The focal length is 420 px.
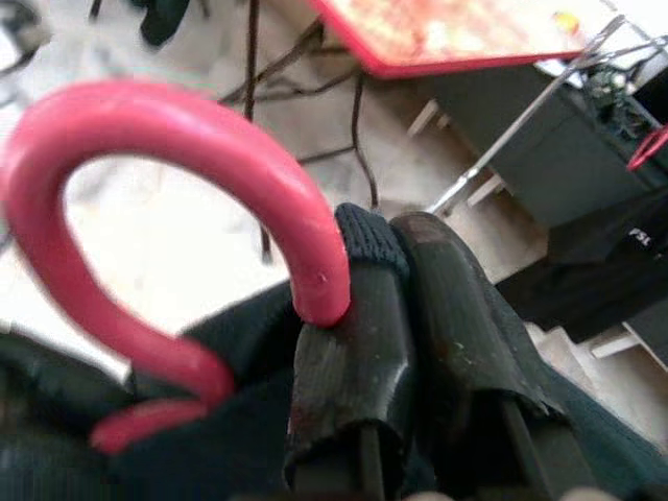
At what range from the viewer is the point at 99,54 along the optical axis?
3.730 feet

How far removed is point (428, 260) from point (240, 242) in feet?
3.179

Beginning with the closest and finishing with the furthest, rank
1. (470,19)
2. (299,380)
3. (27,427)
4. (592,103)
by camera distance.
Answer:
(299,380) → (27,427) → (470,19) → (592,103)

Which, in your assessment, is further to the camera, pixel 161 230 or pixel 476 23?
pixel 161 230

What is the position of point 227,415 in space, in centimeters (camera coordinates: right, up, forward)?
(-2.2, -3.6, 8.7)

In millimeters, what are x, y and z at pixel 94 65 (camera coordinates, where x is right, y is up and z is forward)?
(-636, 474, 1107)

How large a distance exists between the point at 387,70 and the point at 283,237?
48.5 centimetres

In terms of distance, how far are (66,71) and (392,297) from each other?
1282 mm

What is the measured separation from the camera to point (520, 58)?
759mm

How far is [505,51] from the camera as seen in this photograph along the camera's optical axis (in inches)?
28.23

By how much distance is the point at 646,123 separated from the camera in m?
1.206

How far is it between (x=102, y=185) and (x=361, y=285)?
1.029 meters

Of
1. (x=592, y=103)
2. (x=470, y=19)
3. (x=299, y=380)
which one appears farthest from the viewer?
(x=592, y=103)

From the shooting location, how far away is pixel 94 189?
3.044ft

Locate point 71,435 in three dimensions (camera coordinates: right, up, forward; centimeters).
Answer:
(-8.5, -6.2, 13.5)

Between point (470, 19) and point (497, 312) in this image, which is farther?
point (470, 19)

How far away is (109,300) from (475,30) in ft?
2.593

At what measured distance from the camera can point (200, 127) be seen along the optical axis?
2.37 inches

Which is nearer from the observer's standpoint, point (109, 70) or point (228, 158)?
point (228, 158)

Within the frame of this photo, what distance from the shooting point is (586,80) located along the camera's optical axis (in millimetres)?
1141

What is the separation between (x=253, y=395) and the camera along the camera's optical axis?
8.5cm

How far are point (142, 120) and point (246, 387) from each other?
0.055 metres

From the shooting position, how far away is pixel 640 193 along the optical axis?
3.462 ft
